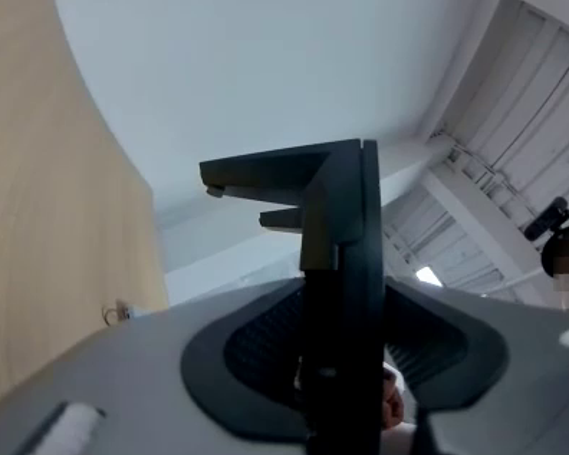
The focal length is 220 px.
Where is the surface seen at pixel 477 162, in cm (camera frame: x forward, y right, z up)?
(132.5, 163.1, 48.1)

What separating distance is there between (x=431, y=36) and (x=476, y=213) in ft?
4.538

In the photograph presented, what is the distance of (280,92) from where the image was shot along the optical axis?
0.763 m

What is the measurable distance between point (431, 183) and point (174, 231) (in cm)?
193.6

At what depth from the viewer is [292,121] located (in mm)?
916

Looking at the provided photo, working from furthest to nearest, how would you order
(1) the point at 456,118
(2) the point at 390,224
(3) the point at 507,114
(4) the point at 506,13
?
(2) the point at 390,224 > (1) the point at 456,118 > (3) the point at 507,114 > (4) the point at 506,13

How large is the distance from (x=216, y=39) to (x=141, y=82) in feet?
0.878

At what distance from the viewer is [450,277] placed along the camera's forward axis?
7.582 ft

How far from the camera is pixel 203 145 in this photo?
0.850 metres

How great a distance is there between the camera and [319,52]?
64.6cm

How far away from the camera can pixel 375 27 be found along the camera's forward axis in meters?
0.589

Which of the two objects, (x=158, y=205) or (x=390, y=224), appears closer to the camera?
(x=158, y=205)

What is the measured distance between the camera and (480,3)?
0.453 metres

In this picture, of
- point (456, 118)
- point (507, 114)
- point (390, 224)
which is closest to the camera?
point (507, 114)

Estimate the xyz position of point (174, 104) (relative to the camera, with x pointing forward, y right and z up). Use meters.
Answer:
(0.648, -0.395, 0.395)

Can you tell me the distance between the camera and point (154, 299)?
64.4 centimetres

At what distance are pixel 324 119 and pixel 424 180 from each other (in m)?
1.255

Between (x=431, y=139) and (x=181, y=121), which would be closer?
(x=181, y=121)

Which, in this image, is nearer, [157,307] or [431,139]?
[157,307]

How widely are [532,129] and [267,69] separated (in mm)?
1775

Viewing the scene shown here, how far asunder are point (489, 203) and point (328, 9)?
1.929 metres

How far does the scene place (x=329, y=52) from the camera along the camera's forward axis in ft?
2.144

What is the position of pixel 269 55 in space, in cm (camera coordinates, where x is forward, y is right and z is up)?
(60.7, -8.0, 58.4)
